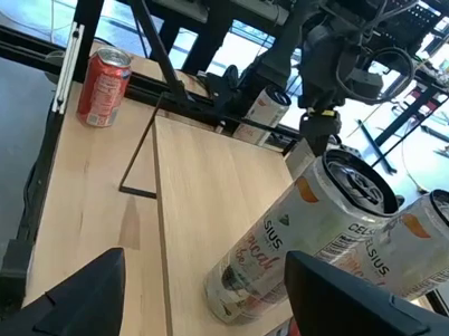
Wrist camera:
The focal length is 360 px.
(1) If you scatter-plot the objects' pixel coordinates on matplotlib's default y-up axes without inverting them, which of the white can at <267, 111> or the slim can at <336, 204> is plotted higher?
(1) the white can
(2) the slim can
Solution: 2
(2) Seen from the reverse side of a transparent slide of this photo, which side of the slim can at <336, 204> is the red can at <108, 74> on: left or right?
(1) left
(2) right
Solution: 2
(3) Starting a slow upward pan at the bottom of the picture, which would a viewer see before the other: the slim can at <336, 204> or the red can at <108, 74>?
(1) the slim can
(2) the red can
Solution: 1
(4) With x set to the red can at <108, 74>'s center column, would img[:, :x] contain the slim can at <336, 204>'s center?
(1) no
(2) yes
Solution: 1
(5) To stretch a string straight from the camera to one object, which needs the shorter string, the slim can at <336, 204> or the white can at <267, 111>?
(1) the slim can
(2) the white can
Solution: 1
